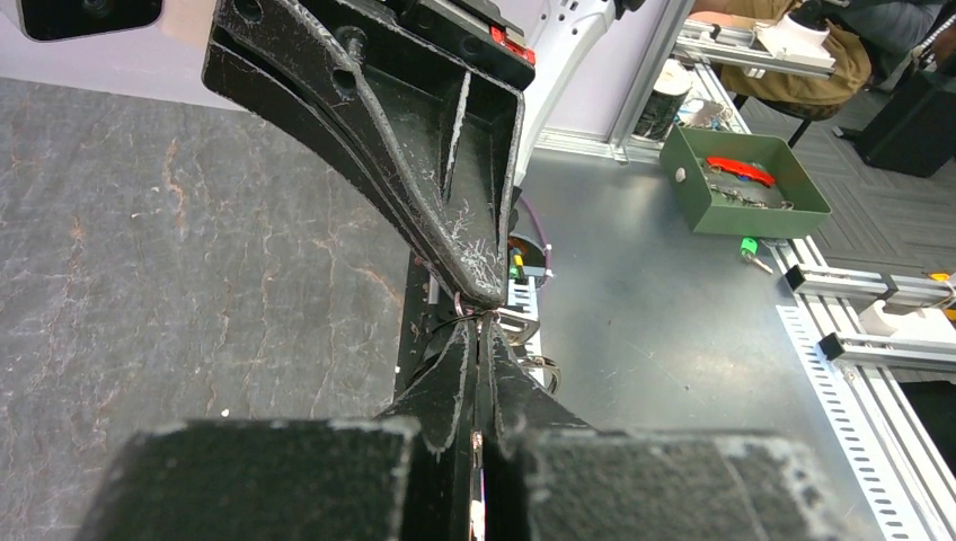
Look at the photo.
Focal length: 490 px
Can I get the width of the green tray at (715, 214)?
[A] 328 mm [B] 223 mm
B
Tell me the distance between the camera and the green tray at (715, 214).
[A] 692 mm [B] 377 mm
A
